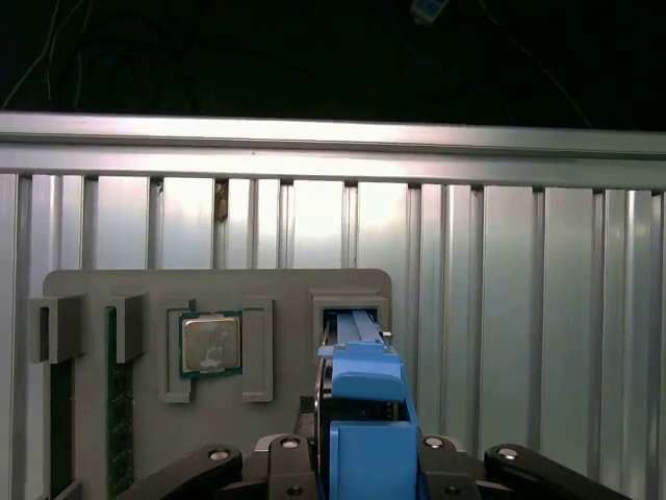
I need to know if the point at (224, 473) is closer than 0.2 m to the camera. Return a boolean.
true
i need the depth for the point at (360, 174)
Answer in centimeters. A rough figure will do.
around 26 cm
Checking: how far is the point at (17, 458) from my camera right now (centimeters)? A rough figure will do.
around 25 cm
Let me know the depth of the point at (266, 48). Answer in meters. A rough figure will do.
around 1.11 m
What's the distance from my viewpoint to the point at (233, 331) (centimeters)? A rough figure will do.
around 24 cm
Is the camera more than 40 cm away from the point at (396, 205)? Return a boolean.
false
